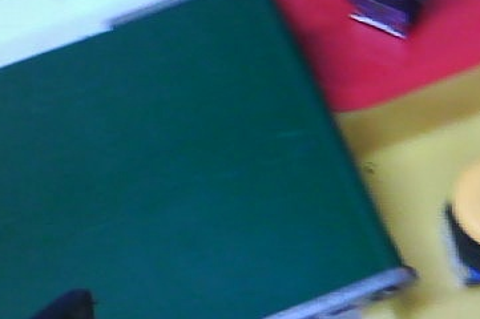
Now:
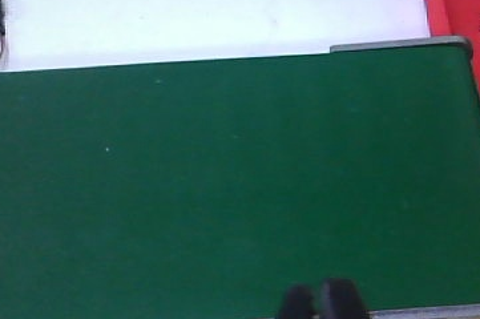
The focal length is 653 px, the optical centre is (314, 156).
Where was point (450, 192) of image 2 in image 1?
[284, 166]
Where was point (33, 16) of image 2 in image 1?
out of view
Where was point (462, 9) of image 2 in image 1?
out of view
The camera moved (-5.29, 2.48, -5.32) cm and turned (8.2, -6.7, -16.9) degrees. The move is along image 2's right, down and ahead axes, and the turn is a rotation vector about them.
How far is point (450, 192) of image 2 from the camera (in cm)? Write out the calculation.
Match in image 1: (284, 166)
Lens distortion: small
Without the rotation = (284, 166) rotated by (-8.2, 6.7, 16.9) degrees = (344, 261)
Disparity in x = 344 - 450 = -106 px
Pixels from centre = 344 - 314 = 30 px
Depth = (focal length * move right - pixels from centre * move ahead) / disparity = (653 * (-5.29) - 30 * (-5.32)) / (-106) = (-3454.37 - (-159.6)) / (-106) = -3294.77 / (-106) = 31.1 cm
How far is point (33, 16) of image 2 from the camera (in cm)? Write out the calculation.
Match in image 1: out of view, so can't triangulate
Depth by eye ~ 47.5 cm
